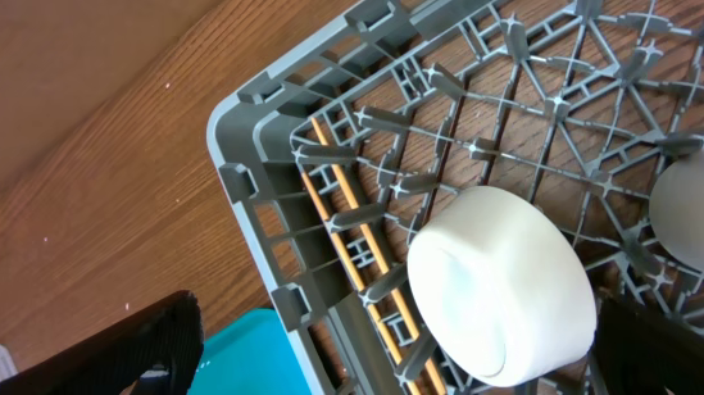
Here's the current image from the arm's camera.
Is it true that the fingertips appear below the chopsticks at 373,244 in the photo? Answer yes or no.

yes

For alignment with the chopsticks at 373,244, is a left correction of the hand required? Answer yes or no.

yes

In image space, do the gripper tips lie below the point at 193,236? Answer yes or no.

yes

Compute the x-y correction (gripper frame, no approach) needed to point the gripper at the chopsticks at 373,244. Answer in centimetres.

left 2.0 centimeters; down 12.5 centimeters

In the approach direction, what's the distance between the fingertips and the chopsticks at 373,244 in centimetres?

~20.2 centimeters

